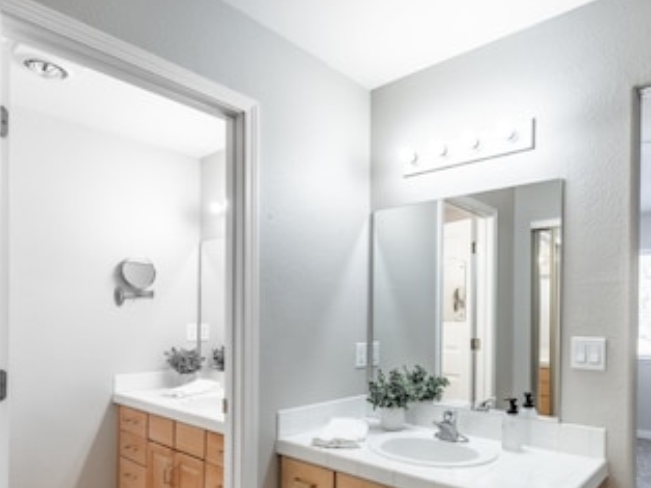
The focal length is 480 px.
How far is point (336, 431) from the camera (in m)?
2.029
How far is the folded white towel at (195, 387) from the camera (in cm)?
315.0
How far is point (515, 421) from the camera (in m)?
1.937
